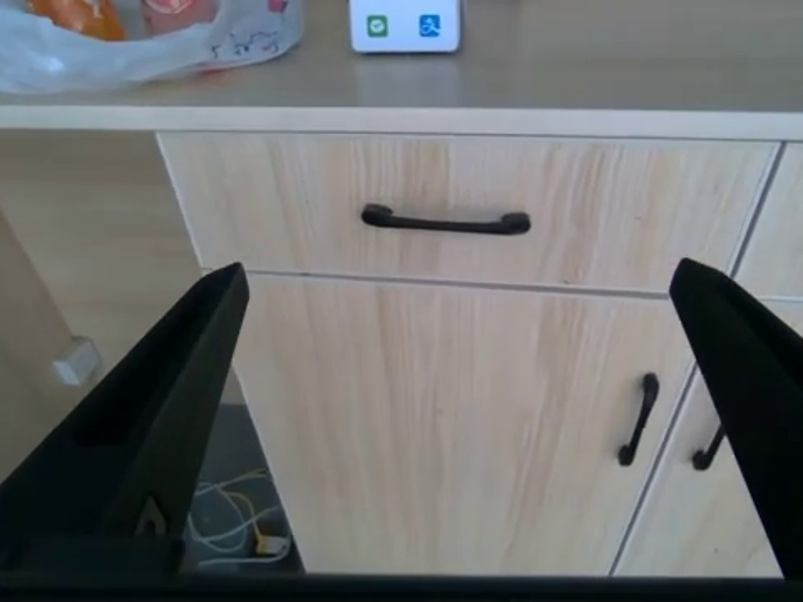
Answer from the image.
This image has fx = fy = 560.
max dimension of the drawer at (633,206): 441 millimeters
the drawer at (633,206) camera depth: 416 millimeters
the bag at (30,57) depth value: 352 millimeters
